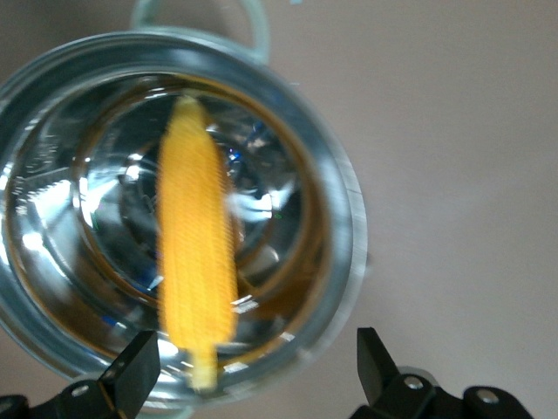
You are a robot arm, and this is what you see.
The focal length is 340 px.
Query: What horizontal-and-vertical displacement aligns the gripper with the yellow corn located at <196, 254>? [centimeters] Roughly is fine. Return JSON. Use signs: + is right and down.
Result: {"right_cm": -5, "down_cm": -2}
